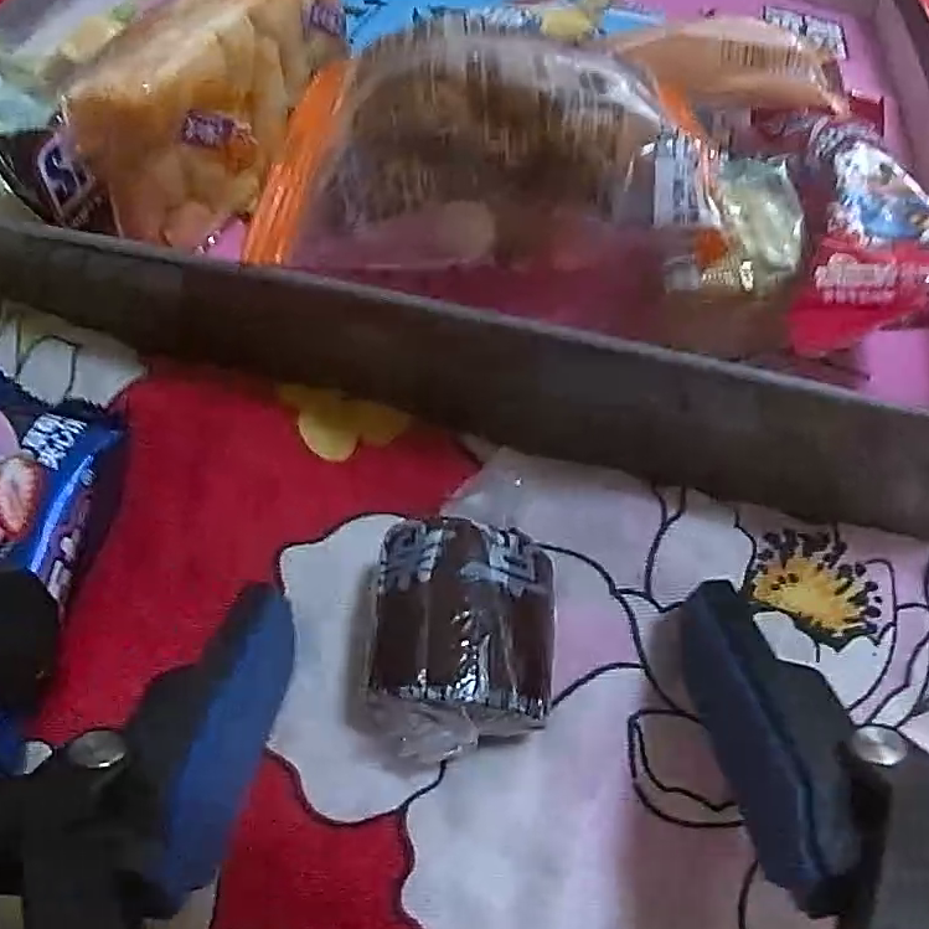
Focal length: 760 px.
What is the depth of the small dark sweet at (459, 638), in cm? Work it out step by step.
Physical span ≈ 2.6 cm
Edges: (372, 636), (552, 642)
Span in pixels = sqrt((552 - 372)^2 + (642 - 636)^2) = 180 px
Depth = focal length * physical span / span in pixels = 760 * 2.6 / 180 = 11.0 cm
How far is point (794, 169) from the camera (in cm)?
15.3
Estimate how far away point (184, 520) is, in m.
0.128
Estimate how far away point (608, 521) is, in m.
0.129
